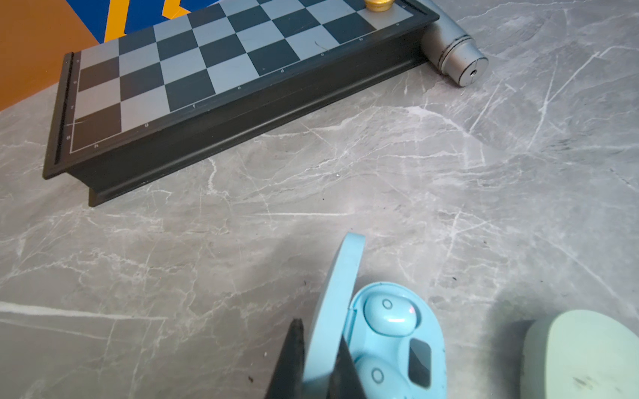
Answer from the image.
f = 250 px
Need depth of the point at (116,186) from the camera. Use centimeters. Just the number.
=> 19.4
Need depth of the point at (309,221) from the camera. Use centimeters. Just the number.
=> 17.2
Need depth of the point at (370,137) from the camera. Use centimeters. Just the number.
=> 20.2
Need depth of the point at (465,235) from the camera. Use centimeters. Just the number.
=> 15.9
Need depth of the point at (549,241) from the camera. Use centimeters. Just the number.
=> 15.3
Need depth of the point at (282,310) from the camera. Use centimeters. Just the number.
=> 14.7
